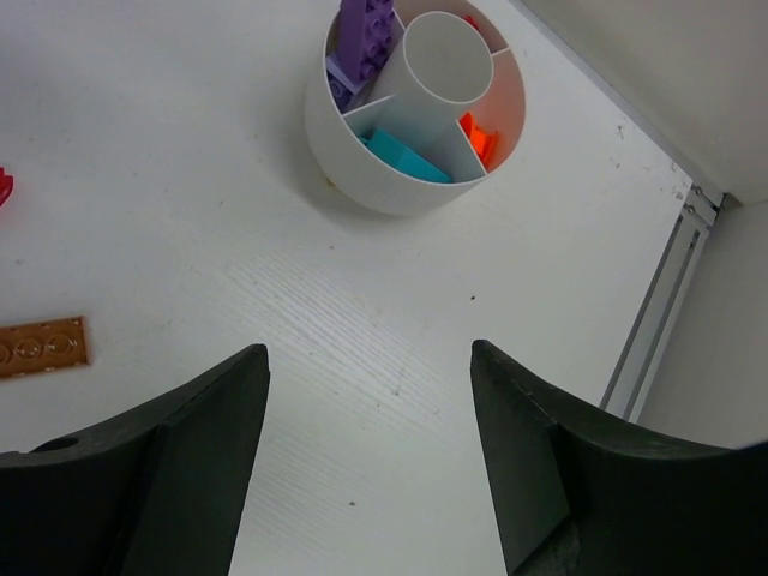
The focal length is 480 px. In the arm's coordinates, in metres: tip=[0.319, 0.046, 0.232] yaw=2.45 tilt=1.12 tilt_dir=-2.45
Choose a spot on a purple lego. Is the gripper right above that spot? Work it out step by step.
Purple lego: at (366, 21)
Where the gripper would land: (277, 377)
Error right in the image ~ 0.031 m
Error up in the image ~ 0.213 m
Image right, in the arm's axes = (cos(yaw), sin(yaw)) = (cos(2.45), sin(2.45)) = (-0.770, 0.638)
Image up, in the arm's axes = (-sin(yaw), cos(yaw)) = (-0.638, -0.770)
Move = error right * image right + error up * image up = 0.031 * (-0.770, 0.638) + 0.213 * (-0.638, -0.770) = (-0.160, -0.144) m
Goal = tip + move = (0.319, 0.046) + (-0.160, -0.144) = (0.159, -0.098) m
Distance to move = sqrt((-0.160)**2 + (-0.144)**2) = 0.215 m
Lined up (within 0.02 m)? 0.215 >= 0.02, so no
